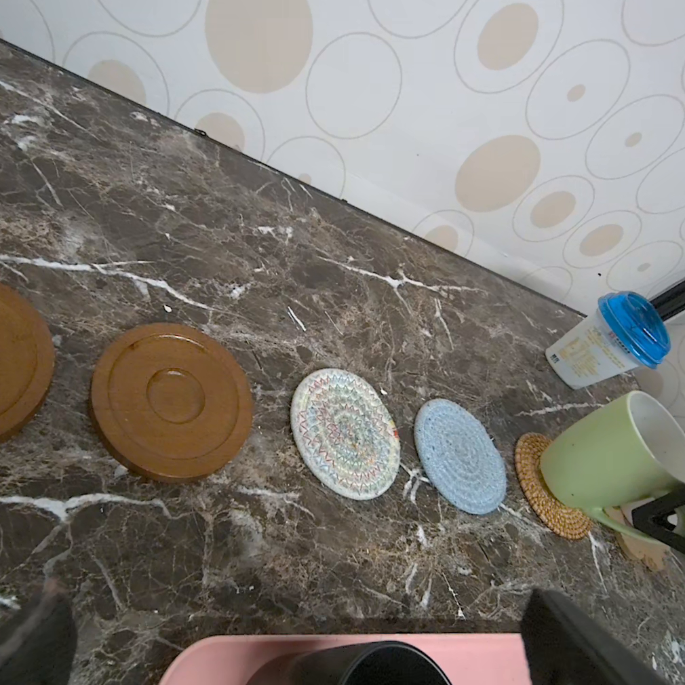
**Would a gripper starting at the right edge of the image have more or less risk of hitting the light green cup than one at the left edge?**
More.

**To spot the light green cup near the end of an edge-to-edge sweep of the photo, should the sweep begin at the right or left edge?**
Left.

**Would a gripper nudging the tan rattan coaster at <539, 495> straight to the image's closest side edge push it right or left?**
Right.

